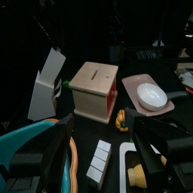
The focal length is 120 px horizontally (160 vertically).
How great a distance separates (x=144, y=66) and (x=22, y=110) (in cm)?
58.5

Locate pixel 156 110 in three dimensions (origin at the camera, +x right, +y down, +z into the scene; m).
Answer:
(0.200, 0.033, 0.393)

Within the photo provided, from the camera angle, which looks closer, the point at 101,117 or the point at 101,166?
the point at 101,166

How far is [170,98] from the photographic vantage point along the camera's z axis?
16.40 inches

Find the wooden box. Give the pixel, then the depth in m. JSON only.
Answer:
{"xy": [94, 90], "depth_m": 0.352}

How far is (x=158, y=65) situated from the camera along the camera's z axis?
1.991ft

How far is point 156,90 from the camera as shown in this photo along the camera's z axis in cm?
44.5

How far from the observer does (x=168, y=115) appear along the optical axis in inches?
15.59

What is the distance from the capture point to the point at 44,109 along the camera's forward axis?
16.04 inches

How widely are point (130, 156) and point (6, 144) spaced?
28.8cm

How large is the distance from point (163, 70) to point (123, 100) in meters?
0.269

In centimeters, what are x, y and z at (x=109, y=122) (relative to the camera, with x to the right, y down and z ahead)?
(4.4, 6.4, 40.3)

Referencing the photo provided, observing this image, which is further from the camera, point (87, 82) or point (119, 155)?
point (87, 82)

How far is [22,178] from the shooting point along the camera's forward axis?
0.226 feet

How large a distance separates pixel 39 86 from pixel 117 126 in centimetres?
26.1

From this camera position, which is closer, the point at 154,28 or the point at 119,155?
the point at 119,155

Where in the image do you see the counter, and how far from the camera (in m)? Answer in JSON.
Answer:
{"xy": [127, 69], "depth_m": 0.611}

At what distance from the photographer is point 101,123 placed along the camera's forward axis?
40.1 centimetres

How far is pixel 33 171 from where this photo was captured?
69 millimetres

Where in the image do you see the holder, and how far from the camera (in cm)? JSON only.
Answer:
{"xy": [43, 101], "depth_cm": 39.2}
